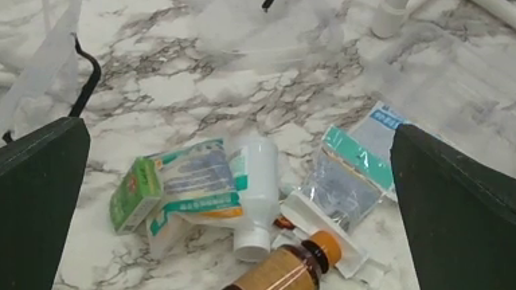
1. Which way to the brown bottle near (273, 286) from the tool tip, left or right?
right
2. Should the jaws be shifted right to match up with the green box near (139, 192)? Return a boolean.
false
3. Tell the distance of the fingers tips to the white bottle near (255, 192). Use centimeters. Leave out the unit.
28.4
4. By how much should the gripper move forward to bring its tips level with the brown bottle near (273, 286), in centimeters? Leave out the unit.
4.0
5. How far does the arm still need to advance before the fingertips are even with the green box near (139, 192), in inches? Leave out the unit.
3.9
